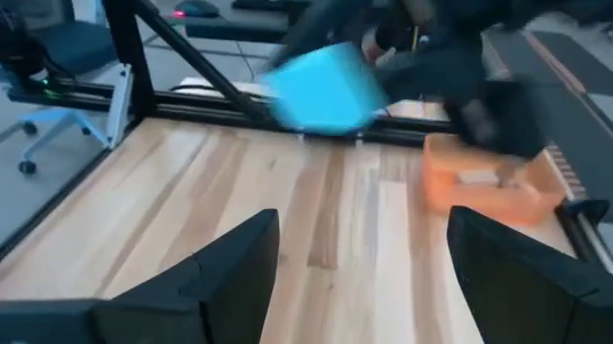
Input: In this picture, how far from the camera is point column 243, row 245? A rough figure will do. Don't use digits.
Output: Eight centimetres
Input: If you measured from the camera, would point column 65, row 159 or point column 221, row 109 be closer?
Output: Point column 221, row 109
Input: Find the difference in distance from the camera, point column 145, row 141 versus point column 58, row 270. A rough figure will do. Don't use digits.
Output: Twenty-one centimetres
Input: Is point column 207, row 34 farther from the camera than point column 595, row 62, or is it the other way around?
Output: Point column 595, row 62
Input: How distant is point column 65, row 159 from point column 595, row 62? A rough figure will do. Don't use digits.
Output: Four hundred fifty-eight centimetres
